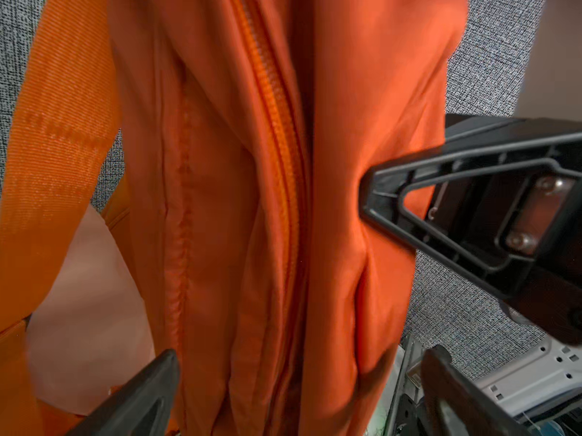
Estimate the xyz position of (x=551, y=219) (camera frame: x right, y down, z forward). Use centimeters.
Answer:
(8.4, 0.0, 7.7)

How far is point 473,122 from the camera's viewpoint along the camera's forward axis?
0.083m

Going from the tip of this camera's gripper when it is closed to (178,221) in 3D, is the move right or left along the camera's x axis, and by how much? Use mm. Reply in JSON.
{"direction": "left", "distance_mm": 43}

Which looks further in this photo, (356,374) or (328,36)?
(356,374)

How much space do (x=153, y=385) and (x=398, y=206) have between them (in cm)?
9.4

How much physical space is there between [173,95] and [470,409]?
119 mm

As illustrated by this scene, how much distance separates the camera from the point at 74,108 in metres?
0.099

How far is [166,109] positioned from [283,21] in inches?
1.75

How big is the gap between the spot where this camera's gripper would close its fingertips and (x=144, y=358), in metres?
0.257

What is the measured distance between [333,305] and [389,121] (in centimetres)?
5.2

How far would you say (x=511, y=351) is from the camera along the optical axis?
1.895 feet

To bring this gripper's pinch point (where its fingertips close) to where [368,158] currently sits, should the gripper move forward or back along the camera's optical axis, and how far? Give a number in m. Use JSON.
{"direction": "back", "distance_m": 0.029}

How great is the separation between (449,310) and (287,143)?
29.69 inches

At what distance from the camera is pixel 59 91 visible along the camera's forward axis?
0.308 feet

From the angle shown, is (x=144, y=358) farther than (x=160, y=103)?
Yes

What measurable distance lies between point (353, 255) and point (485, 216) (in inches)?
2.15

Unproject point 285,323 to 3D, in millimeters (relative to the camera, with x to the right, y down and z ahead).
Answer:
(-2, 33, 81)

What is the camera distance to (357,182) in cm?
6.7

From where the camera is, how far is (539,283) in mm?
83

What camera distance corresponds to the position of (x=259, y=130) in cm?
6.5

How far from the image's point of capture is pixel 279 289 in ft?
0.251

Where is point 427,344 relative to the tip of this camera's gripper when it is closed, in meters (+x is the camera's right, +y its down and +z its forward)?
(0.392, 0.290, 0.595)

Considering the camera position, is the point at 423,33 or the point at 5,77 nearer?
the point at 423,33

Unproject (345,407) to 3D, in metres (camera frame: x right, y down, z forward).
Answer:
(0.019, 0.063, 0.085)

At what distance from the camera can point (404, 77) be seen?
0.062 m

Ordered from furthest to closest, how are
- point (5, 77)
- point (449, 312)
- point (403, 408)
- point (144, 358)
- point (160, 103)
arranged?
point (449, 312) → point (403, 408) → point (5, 77) → point (144, 358) → point (160, 103)

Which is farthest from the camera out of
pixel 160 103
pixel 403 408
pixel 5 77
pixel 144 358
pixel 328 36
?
pixel 403 408
